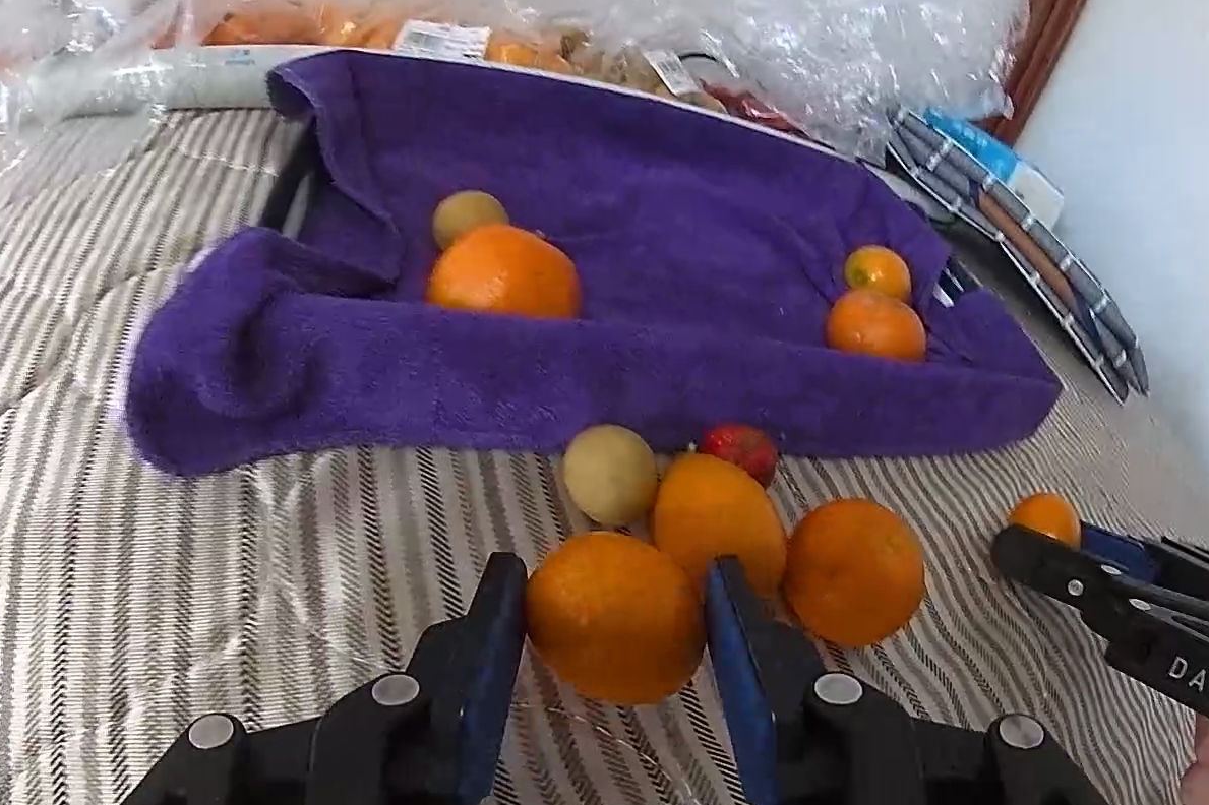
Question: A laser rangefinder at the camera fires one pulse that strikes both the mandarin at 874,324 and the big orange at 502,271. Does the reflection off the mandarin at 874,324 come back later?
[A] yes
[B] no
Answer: A

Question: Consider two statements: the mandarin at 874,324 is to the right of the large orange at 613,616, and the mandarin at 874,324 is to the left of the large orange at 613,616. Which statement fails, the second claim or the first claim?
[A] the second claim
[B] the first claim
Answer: A

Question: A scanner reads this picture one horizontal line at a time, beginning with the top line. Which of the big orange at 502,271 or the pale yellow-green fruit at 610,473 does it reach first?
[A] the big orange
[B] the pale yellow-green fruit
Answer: A

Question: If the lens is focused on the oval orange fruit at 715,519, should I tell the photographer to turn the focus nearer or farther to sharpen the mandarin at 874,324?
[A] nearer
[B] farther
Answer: B

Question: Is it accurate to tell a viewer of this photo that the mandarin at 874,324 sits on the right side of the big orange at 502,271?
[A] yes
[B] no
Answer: A

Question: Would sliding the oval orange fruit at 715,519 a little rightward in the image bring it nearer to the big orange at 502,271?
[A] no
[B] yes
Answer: A

